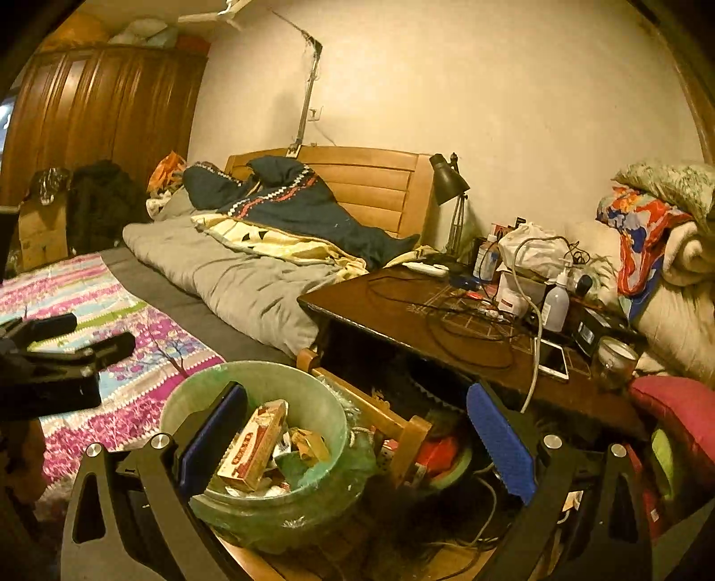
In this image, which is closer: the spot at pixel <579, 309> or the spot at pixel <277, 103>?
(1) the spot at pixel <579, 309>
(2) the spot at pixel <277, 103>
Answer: (1)
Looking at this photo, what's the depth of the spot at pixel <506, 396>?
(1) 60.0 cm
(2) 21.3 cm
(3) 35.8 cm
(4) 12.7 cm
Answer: (3)
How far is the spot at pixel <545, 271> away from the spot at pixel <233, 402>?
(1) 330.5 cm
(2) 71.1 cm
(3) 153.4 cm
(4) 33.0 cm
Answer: (2)
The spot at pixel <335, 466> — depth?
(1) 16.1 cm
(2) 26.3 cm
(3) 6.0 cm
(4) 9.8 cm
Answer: (2)
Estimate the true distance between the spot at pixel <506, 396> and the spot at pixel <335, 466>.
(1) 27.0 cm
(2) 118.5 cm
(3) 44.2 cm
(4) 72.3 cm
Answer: (1)
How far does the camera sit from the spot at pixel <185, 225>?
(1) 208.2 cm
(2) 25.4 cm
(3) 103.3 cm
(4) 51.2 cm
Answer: (3)
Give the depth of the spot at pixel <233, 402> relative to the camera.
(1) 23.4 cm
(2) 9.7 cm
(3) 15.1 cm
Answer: (2)
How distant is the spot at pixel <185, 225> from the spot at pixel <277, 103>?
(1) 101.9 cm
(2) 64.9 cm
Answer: (1)
